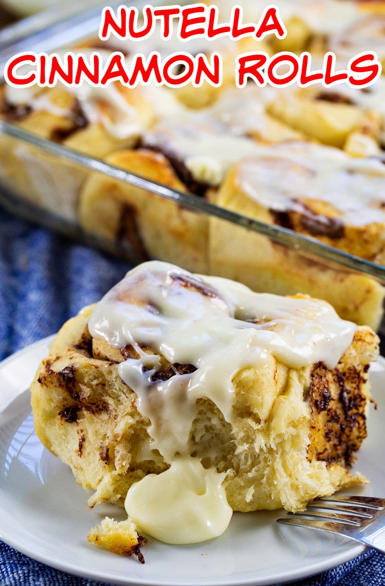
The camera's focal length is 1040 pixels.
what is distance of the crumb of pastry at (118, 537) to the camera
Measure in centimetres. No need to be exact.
Approximately 27 cm.
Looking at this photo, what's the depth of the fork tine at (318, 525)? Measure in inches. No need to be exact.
Approximately 11 in.
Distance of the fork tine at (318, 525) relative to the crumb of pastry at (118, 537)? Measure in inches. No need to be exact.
Approximately 2 in.
